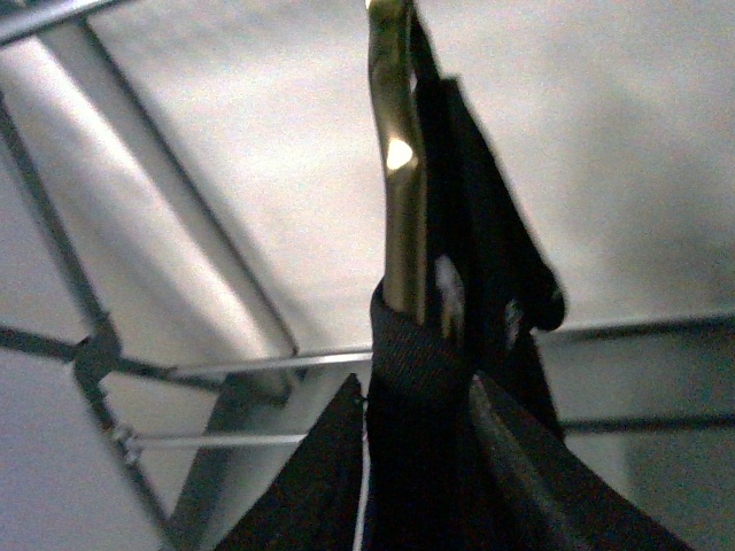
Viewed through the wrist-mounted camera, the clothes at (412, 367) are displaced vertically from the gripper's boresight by 1 centimeter up.
